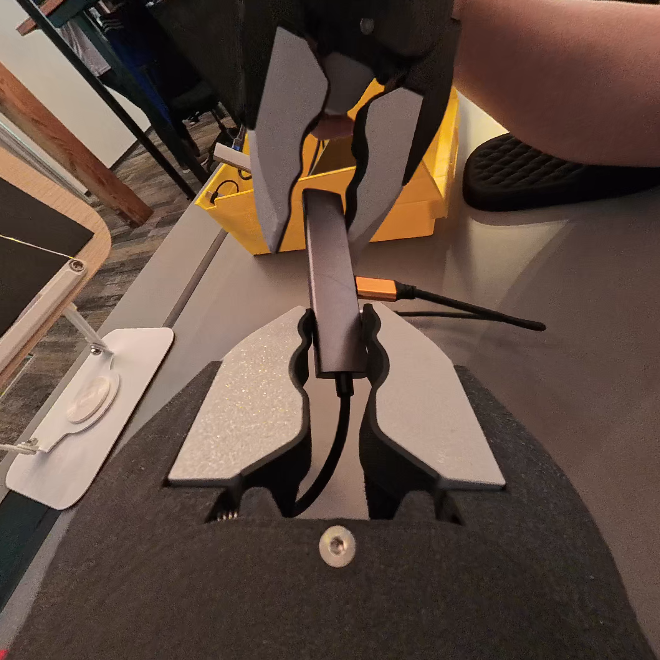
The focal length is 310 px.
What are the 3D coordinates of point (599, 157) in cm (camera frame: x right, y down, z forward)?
(23.0, -14.7, 25.6)

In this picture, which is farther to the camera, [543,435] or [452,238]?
[452,238]

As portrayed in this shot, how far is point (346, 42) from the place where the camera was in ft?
0.456

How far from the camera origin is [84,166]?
241.8 centimetres

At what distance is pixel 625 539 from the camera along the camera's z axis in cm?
16.1

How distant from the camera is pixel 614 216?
0.884ft

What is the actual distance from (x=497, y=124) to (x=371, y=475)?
51.2cm

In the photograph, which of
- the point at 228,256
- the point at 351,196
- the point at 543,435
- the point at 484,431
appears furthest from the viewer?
the point at 228,256

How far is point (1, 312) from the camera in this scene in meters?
0.282

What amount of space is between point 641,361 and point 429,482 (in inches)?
9.34

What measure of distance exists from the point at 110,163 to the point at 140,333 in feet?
17.482

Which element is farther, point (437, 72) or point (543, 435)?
point (543, 435)

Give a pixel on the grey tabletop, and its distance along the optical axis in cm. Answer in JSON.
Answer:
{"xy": [571, 360], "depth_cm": 22.0}

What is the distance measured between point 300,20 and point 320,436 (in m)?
0.259

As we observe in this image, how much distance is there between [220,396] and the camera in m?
0.083

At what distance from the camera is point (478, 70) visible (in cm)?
22.7

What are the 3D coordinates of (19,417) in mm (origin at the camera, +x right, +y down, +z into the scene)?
(-1793, 511, 1862)

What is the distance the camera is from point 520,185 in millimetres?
308
